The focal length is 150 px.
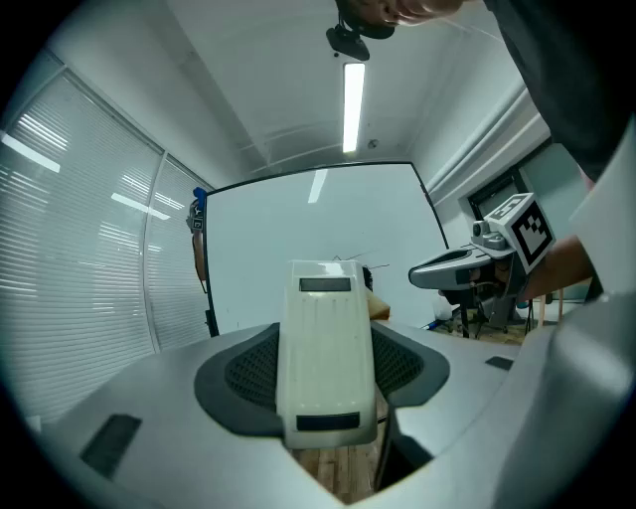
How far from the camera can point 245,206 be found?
0.666m

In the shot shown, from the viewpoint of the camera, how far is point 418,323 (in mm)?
575

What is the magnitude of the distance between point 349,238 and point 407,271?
31.6cm

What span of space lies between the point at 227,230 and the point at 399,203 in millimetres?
867

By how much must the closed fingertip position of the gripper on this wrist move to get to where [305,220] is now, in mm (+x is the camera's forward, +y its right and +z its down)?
(553, -69, -200)

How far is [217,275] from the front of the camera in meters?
0.579

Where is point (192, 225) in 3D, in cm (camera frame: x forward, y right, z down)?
(62.3, -64.3, -14.0)

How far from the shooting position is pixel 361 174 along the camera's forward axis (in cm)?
73.8

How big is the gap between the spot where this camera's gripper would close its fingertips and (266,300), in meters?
0.532

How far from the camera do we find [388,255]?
2.107 ft

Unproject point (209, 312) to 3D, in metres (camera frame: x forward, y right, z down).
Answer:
(0.538, -0.475, 0.259)

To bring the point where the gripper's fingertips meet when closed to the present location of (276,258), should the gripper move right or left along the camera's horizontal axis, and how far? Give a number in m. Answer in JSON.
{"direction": "left", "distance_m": 0.186}

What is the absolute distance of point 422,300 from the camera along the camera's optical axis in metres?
0.601

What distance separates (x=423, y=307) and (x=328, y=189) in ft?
2.395

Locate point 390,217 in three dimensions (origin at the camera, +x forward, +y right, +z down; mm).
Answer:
(687, 348, -175)

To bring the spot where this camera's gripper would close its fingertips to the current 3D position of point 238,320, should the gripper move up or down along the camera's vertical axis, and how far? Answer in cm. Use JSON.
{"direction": "down", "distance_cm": 22.8}

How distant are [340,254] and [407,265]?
0.326 meters

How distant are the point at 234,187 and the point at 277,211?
29.8 centimetres

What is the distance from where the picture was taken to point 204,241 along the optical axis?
609 millimetres

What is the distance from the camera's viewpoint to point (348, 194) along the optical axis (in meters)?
0.705

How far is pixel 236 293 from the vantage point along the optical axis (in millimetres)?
570

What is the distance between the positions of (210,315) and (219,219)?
0.448m
